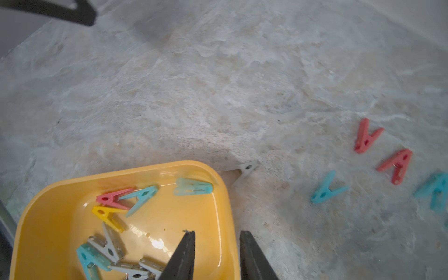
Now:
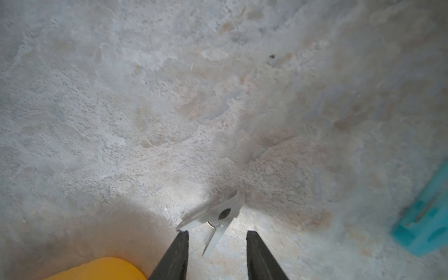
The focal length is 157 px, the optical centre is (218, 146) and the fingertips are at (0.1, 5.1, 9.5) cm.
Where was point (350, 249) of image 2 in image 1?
[295, 203]
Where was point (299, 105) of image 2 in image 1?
[284, 138]
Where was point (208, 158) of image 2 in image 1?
[245, 145]
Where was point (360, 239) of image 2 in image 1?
[299, 199]
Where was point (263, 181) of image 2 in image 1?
[265, 162]
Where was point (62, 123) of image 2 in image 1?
[181, 107]
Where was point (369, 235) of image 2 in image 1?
[302, 198]
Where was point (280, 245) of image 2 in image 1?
[266, 195]
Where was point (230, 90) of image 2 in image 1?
[262, 125]
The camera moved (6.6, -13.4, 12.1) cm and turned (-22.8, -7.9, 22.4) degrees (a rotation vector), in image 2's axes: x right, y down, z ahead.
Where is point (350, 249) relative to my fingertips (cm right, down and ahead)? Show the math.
Same point in image 1: (295, 203)
Lens distortion: small
Without the rotation = (295, 203) rotated by (22.8, 7.9, -22.4) degrees = (326, 102)
Disparity in y = 102 - 249 = -147 px
Pixels from centre = 102 - 146 = -44 px
Depth = (focal length * move down - pixels from centre * move ahead) / disparity = (157 * (-13.4) - (-44) * 12.1) / (-147) = (-2103.8 - (-532.4)) / (-147) = -1571.4 / (-147) = 10.7 cm
Right of the camera: about 9.1 cm
Down from the camera: about 6.5 cm
From the fingertips = (right, down, depth) - fingertips = (9.1, 6.5, 10.7) - (0.1, 5.1, 9.5) = (9.0, 1.4, 1.2) cm
Would closing now pinch that exact spot? no
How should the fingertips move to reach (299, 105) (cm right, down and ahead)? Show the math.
Same point in image 1: (284, 138)
Lens distortion: small
Without the rotation = (284, 138) rotated by (22.8, 7.9, -22.4) degrees = (299, 32)
Disparity in y = 32 - 105 = -73 px
Pixels from centre = 32 - 146 = -114 px
Depth = (focal length * move down - pixels from centre * move ahead) / disparity = (157 * (-13.4) - (-114) * 12.1) / (-73) = (-2103.8 - (-1379.4)) / (-73) = -724.4 / (-73) = 9.9 cm
Right of the camera: about 5.1 cm
Down from the camera: about -2.4 cm
From the fingertips = (right, down, depth) - fingertips = (5.1, -2.4, 9.9) - (0.1, 5.1, 9.5) = (5.0, -7.5, 0.4) cm
Would closing now pinch that exact spot? no
